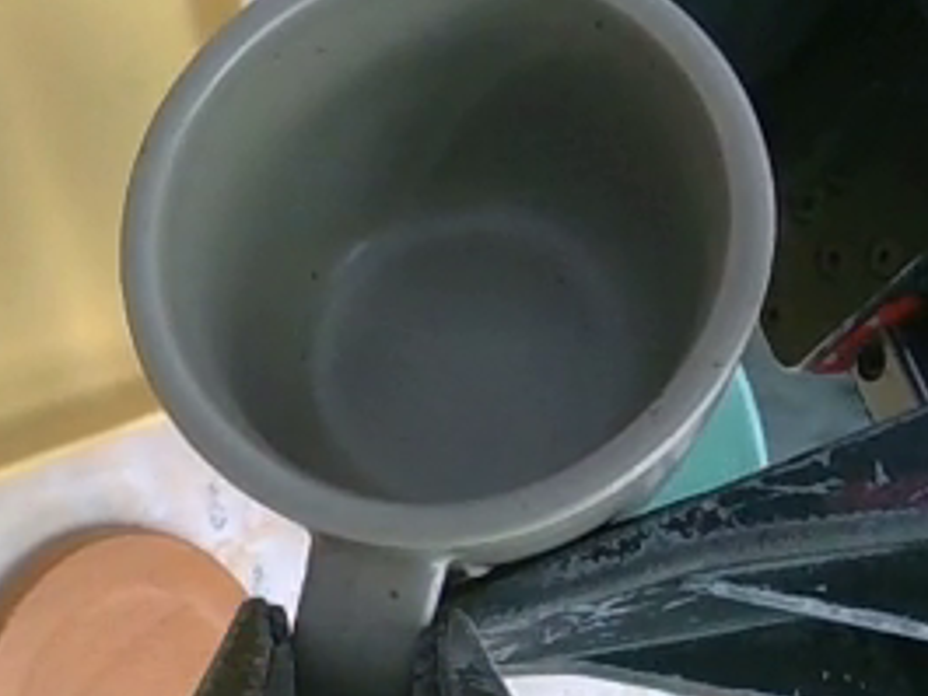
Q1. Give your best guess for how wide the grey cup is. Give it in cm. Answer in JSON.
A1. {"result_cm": 6.7}

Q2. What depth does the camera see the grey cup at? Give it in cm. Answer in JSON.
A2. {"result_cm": 17.2}

